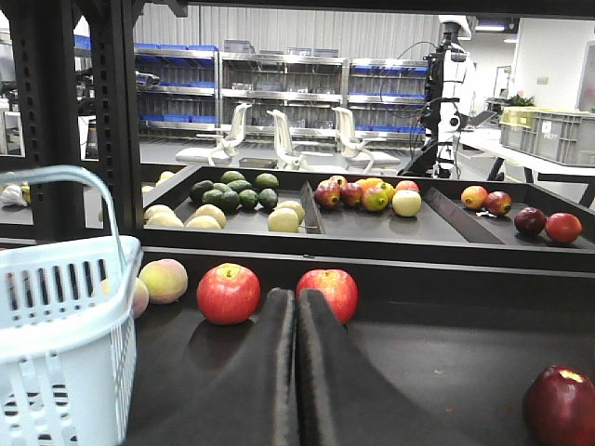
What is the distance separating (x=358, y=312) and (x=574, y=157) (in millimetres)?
1664

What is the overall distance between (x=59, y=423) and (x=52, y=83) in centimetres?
65.0

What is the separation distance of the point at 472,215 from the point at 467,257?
546 millimetres

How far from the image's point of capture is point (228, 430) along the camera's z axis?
2.38 inches

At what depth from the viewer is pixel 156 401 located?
1.781 ft

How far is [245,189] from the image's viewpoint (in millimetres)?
1439

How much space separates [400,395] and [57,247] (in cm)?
55.7

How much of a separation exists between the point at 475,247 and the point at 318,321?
87.9 cm

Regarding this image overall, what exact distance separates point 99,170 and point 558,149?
76.97 inches

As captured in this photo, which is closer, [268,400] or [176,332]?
[268,400]

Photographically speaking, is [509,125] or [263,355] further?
[509,125]

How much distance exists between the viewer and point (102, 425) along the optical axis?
0.391m

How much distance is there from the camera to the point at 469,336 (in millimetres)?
717

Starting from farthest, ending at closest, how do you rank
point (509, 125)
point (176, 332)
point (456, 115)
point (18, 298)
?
point (509, 125) > point (456, 115) > point (176, 332) > point (18, 298)

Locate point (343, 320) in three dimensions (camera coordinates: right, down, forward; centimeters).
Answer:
(7.4, 16.9, 70.4)

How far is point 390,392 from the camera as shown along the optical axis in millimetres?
73

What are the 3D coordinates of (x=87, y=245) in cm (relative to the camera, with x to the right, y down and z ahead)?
(-24.6, 4.3, 55.2)

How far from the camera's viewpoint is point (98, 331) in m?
0.374

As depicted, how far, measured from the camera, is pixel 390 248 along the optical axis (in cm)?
91.2

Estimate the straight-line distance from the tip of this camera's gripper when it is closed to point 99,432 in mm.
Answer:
352

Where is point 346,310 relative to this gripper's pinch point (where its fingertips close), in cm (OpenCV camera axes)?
(7.7, 12.3, 57.7)

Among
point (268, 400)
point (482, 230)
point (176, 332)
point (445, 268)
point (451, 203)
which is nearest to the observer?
point (268, 400)

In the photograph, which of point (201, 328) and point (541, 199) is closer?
point (201, 328)

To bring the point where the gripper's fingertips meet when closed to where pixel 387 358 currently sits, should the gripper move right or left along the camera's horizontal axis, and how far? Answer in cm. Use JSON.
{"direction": "right", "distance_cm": 12.9}

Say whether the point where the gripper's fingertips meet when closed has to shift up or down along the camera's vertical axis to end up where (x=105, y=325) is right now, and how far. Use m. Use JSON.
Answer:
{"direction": "down", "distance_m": 0.066}

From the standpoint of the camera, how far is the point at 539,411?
48.2cm

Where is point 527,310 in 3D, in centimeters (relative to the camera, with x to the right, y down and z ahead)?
(40.6, 17.6, 81.1)
